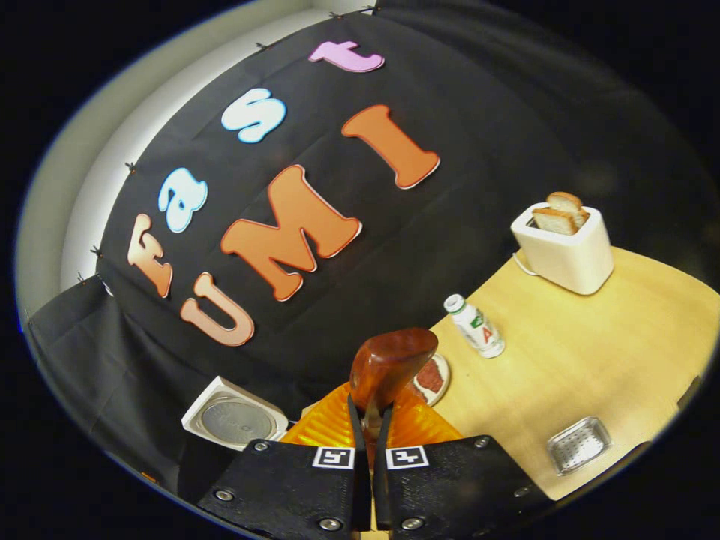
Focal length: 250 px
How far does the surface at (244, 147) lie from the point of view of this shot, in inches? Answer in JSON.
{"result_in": 22.7}

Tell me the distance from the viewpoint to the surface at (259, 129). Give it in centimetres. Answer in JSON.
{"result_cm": 55.8}

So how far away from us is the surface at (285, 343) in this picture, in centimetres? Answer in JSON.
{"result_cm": 81.3}

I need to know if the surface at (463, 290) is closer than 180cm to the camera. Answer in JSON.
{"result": true}

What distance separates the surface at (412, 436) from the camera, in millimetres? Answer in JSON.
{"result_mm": 77}

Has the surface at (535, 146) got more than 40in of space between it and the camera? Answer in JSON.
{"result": false}

